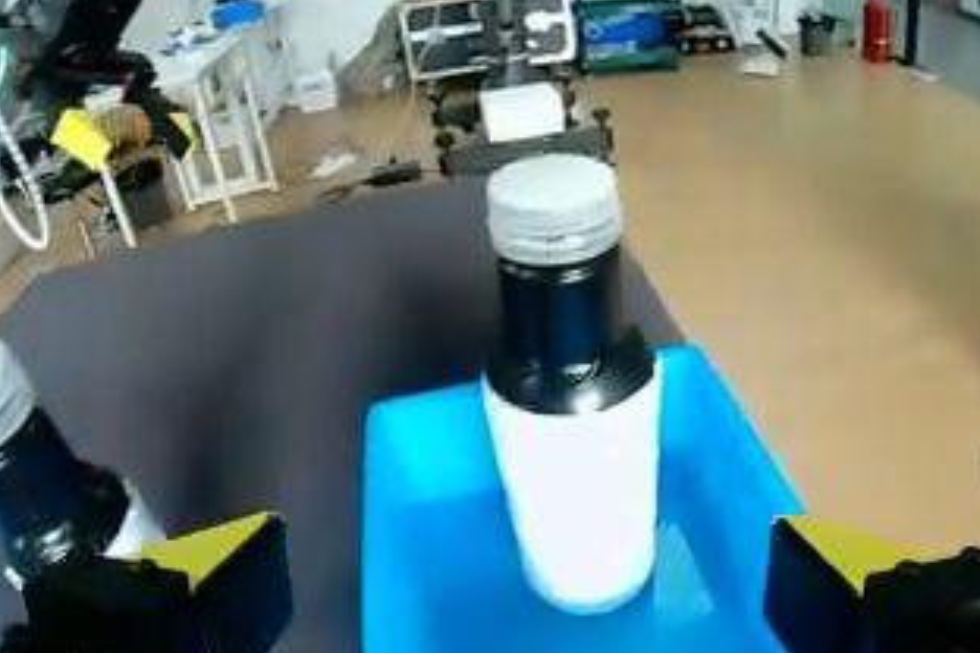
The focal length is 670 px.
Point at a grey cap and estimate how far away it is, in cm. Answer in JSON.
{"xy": [554, 205], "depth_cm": 18.5}
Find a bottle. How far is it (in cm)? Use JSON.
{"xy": [570, 384], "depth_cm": 21.1}
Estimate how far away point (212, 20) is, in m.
2.698
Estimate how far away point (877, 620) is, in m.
0.067
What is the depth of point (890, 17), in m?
3.644
